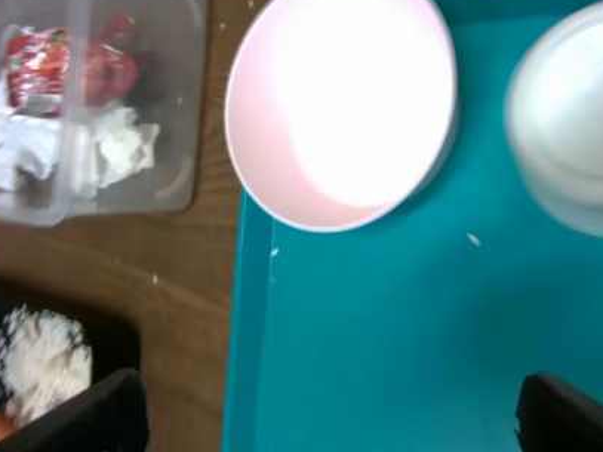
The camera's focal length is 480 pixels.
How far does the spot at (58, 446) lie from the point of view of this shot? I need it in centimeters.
6.9
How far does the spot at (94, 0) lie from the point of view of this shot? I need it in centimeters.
25.9
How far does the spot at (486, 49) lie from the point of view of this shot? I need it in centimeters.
22.2
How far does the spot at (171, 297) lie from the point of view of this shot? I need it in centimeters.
34.8
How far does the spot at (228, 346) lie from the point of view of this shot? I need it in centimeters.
31.9
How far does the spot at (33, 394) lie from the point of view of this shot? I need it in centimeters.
41.1
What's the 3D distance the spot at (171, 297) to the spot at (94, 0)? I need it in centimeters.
19.3
